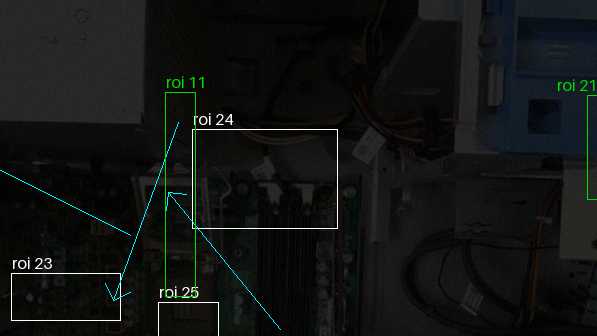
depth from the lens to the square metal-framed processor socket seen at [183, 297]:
290 millimetres
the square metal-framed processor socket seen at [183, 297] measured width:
41 millimetres
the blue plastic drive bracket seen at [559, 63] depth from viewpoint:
139 millimetres
